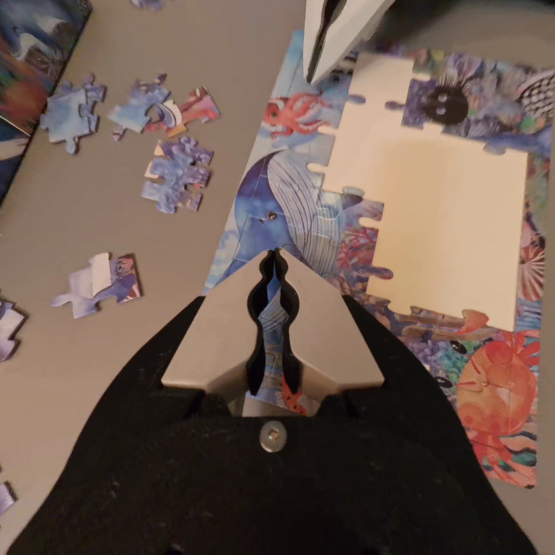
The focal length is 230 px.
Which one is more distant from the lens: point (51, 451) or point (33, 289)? That's point (33, 289).
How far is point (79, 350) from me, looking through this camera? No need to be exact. It's about 16 cm away.
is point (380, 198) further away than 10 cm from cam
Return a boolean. true
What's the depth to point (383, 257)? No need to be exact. 16 cm or so.
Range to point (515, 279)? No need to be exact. Roughly 15 cm from the viewpoint.
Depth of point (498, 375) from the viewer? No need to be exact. 14 cm.
